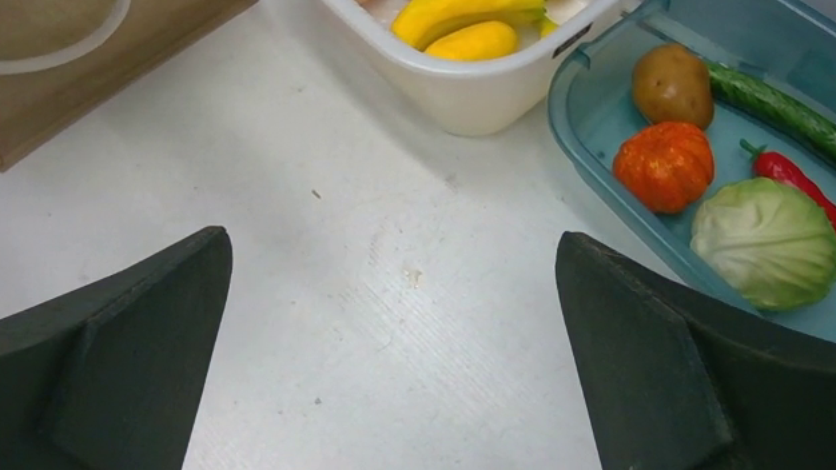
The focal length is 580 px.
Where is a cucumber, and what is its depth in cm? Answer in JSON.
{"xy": [816, 138], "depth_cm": 49.8}
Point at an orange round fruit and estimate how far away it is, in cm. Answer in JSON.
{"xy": [664, 167], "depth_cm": 45.6}
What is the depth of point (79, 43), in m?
0.538
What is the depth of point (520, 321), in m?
0.483
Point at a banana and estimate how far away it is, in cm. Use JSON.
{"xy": [469, 4], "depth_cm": 55.4}
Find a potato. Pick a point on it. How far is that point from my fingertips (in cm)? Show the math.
Where the fingertips would meet: at (391, 241), depth ≈ 14.9 cm
Potato: at (672, 84), depth ≈ 50.4 cm
Forward = object depth − fingertip depth = 50.4 − 14.9 = 35.5 cm
Right of the fingertips ≈ 23.8 cm
Down from the fingertips ≈ -9.3 cm
Total distance = √(forward² + right² + down²) = √(35.5² + 23.8² + (-9.3)²) = 43.7 cm
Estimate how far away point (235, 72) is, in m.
0.634
